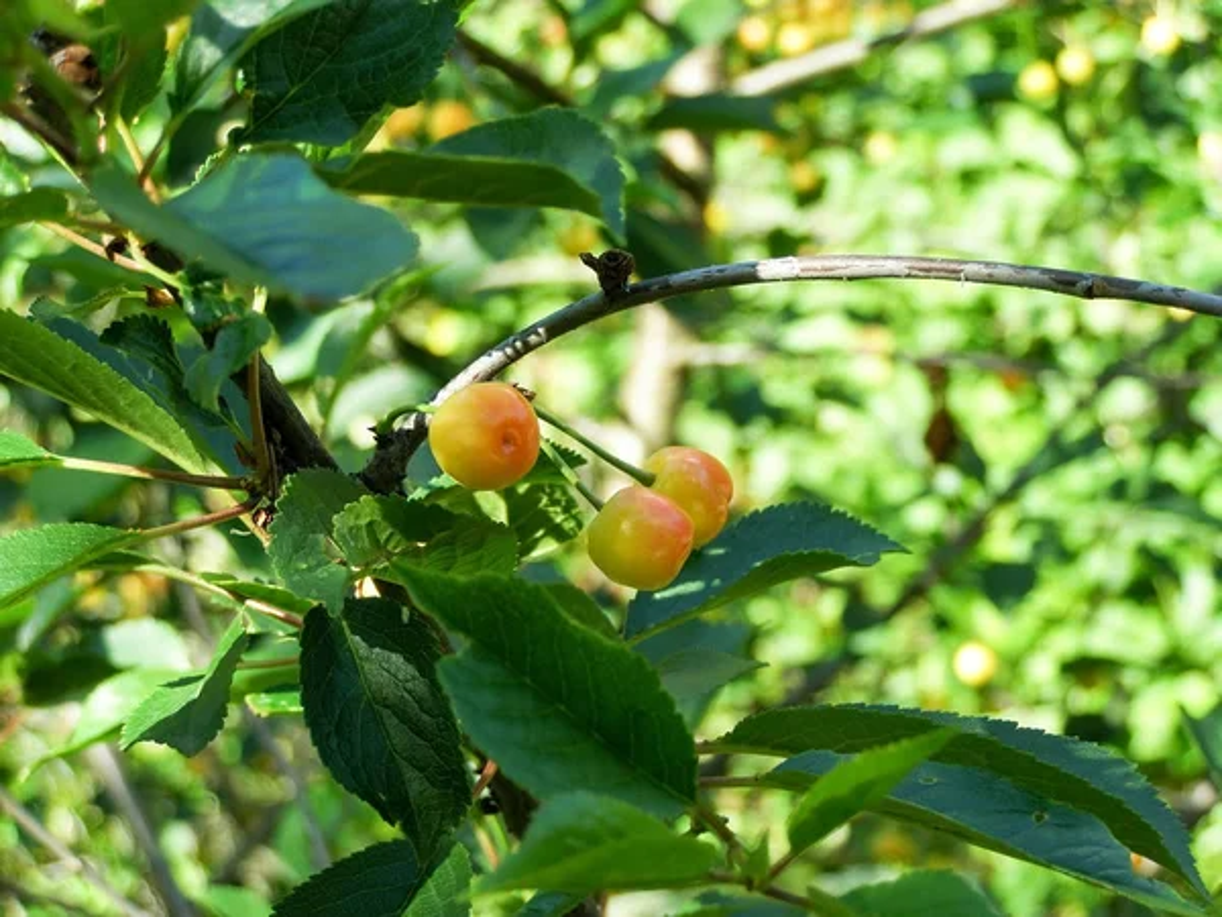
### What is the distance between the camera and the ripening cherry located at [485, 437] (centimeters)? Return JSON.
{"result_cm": 37.5}

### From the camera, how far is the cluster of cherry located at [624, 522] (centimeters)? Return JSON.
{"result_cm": 40.1}

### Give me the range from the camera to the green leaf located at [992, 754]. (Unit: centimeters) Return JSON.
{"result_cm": 34.9}

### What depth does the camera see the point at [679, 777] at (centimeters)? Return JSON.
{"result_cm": 33.1}

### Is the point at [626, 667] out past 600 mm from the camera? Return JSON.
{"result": false}

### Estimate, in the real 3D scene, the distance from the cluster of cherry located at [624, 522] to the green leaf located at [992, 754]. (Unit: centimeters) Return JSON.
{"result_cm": 8.5}

